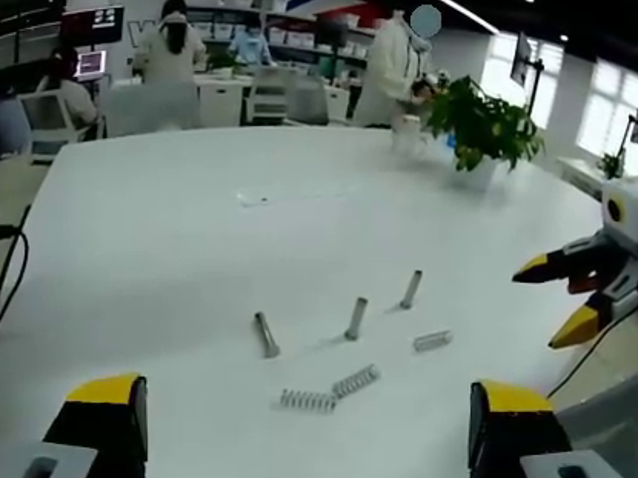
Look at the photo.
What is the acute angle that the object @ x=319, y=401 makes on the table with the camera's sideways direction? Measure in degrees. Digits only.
1
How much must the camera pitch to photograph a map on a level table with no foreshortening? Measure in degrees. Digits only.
59
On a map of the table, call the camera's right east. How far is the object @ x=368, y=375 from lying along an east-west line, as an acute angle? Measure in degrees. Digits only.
33
